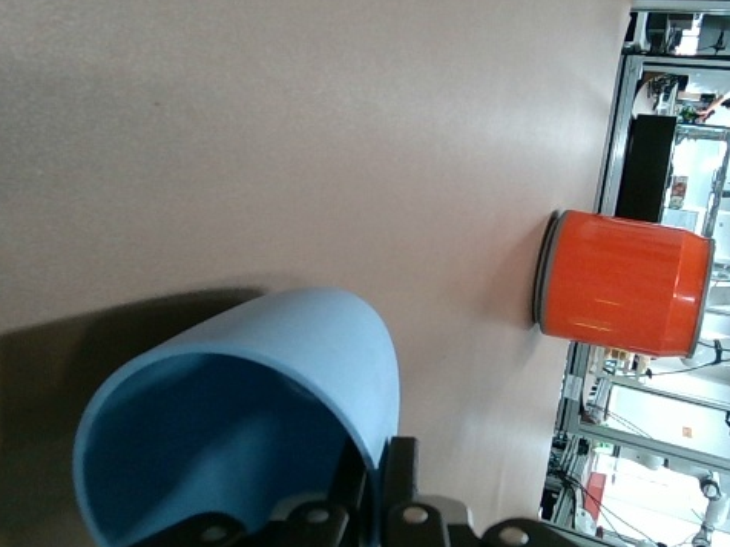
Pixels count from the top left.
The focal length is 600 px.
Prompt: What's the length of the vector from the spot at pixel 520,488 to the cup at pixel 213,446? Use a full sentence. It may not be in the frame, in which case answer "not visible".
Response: The distance separating the spot at pixel 520,488 and the cup at pixel 213,446 is roughly 36.3 inches.

